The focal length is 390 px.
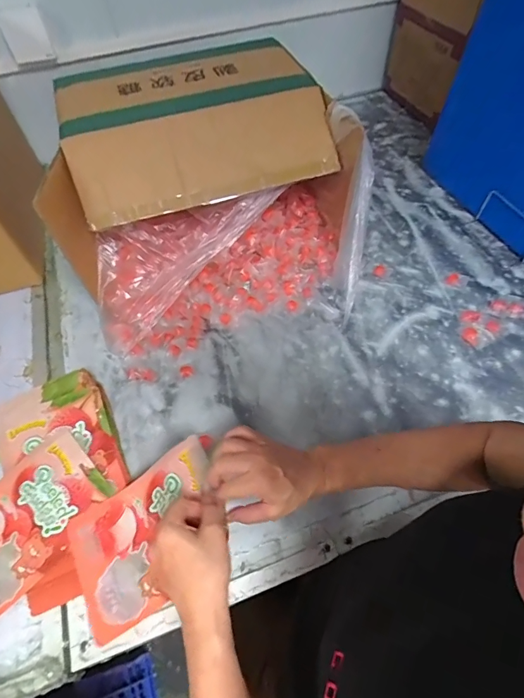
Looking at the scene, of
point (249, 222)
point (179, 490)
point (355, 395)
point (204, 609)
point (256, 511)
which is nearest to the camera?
point (204, 609)

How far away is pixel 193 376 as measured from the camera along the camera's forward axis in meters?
0.684

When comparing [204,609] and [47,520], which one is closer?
[204,609]

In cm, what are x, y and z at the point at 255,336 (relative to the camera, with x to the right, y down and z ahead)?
(-1.1, -2.3, 73.1)

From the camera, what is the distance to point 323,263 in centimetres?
80.5

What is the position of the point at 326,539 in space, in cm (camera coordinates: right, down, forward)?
(9.0, 26.6, 54.0)

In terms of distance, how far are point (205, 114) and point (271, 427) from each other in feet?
1.715

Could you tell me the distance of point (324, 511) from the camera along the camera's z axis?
21.90 inches

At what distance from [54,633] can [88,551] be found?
4.22 inches

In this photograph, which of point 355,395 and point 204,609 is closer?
point 204,609

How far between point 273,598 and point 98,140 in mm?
706

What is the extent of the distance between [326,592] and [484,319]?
0.532 m

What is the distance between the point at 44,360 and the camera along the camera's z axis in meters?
0.724

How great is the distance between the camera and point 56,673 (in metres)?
0.471

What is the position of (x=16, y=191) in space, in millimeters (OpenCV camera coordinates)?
(-565, -361, 890)

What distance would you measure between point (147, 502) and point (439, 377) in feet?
1.663

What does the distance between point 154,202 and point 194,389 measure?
32.0 cm

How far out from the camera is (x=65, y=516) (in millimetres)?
531

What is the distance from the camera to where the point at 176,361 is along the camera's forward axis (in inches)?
27.83

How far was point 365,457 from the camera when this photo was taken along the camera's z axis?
0.461m

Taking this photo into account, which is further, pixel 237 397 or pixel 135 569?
pixel 237 397

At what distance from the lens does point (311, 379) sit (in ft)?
2.202

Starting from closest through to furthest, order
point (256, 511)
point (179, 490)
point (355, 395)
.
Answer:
point (256, 511)
point (179, 490)
point (355, 395)
